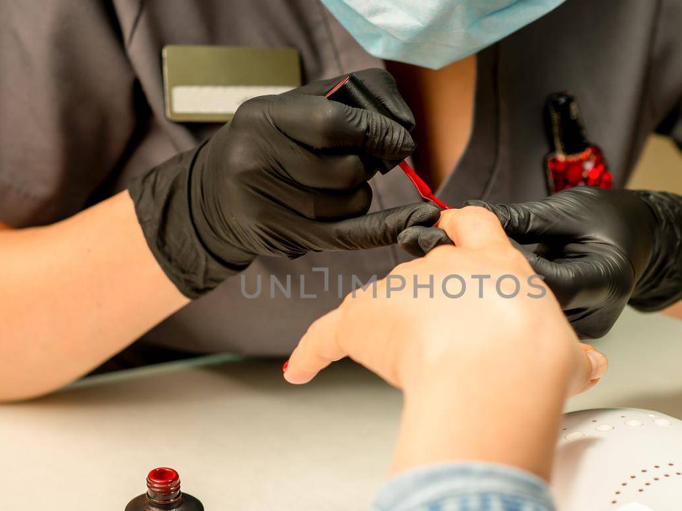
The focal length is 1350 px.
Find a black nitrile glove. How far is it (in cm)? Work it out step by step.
Location: (278, 185)
Endpoints: (146, 236), (411, 128)
Size in the image = sqrt((411 - 146)^2 + (236 - 128)^2) = 286 px
True size: about 13.1 cm
Depth = focal length * true size / size in the image = 1350 * 13.1 / 286 = 61.8 cm
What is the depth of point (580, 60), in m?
0.778
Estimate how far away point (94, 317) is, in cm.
70.4
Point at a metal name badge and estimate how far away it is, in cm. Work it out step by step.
Location: (223, 79)
Endpoints: (163, 89), (299, 66)
Size in the image = sqrt((299 - 163)^2 + (89 - 66)^2) = 138 px
True size: about 7.3 cm
Depth = focal length * true size / size in the image = 1350 * 7.3 / 138 = 71.4 cm
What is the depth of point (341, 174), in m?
0.604
